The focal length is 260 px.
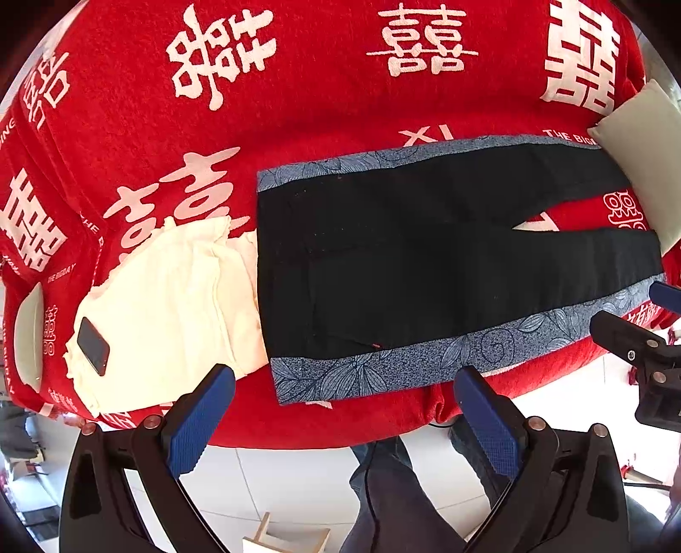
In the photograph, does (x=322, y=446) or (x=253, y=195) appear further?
(x=253, y=195)

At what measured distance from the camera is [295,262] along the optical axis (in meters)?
0.344

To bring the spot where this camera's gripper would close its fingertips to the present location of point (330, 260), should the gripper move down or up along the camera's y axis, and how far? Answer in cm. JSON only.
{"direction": "up", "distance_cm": 7.1}

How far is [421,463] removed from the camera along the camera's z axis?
2.312 feet

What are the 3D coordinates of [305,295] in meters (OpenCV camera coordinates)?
(-0.045, 0.008, 0.327)

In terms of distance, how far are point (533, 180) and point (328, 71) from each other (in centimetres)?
38.8

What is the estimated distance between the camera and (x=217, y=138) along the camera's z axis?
0.404 meters

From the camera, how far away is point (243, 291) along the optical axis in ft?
1.169

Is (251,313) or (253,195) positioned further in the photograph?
(253,195)

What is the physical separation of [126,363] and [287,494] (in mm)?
741

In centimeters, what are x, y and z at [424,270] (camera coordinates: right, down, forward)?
(10.4, -2.4, 31.8)

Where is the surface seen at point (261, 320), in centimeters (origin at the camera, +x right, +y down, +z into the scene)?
(-10.5, 4.0, 33.0)

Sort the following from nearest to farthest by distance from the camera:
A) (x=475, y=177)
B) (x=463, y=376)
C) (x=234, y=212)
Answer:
1. (x=463, y=376)
2. (x=475, y=177)
3. (x=234, y=212)

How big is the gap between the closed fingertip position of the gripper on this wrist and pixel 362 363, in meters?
0.184

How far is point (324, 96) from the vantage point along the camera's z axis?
367mm

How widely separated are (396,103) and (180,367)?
0.587 metres

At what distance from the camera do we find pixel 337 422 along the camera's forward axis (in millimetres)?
317

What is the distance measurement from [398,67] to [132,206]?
657mm

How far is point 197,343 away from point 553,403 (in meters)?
1.117

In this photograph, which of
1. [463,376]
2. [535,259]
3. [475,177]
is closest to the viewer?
[463,376]

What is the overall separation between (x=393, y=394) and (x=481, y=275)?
18.9 cm

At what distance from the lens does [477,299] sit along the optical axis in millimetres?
299

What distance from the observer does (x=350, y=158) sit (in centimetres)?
41.1

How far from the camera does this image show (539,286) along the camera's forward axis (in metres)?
0.287

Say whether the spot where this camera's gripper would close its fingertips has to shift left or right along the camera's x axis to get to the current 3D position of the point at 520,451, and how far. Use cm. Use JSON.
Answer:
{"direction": "right", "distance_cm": 5.3}

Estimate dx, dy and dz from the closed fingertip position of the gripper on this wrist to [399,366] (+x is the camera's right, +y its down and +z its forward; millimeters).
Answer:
(69, 57, 170)
